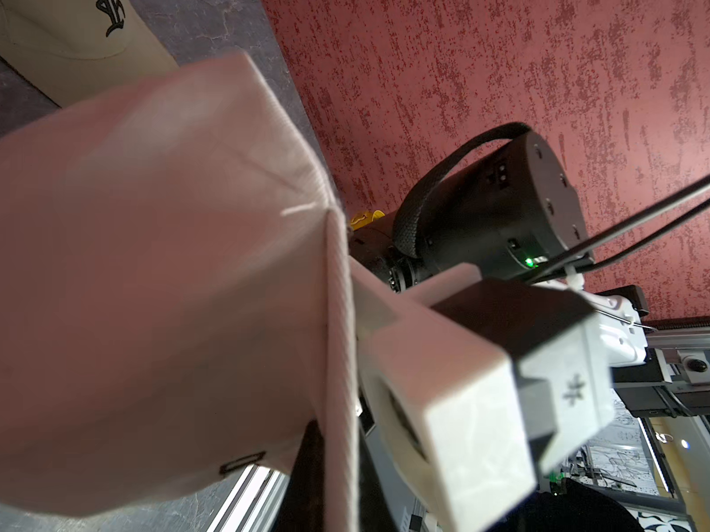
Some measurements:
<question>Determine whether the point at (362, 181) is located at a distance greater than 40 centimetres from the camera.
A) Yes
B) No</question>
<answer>A</answer>
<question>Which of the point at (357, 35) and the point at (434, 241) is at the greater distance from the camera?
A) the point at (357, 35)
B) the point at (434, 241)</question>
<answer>A</answer>
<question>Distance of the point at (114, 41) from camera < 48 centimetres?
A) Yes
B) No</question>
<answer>A</answer>
